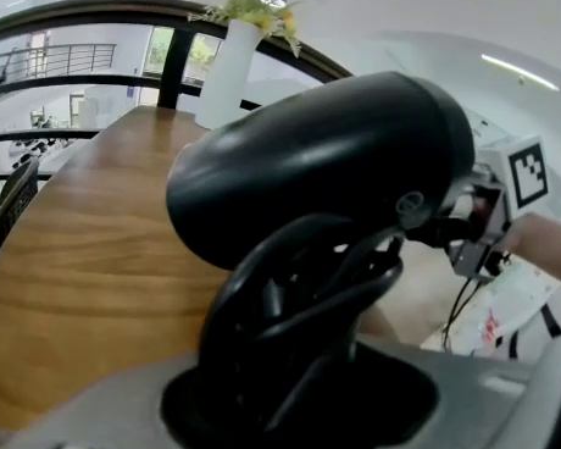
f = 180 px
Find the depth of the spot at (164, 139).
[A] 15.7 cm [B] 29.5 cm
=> B
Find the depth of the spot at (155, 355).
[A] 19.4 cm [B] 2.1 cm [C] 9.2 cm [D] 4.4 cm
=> C
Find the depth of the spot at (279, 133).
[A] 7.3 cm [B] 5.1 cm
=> A
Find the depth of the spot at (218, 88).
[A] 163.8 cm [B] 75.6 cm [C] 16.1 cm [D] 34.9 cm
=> D
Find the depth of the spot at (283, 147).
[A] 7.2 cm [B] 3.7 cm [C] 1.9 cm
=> A
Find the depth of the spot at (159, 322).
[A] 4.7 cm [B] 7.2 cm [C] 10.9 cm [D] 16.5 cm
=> C
